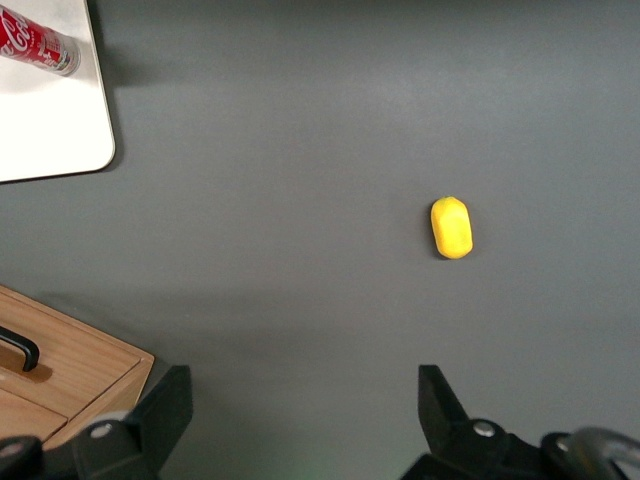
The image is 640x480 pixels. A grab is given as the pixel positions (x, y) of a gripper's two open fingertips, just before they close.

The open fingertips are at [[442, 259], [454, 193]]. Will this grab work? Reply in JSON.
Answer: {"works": true}

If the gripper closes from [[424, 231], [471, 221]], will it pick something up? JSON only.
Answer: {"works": true}

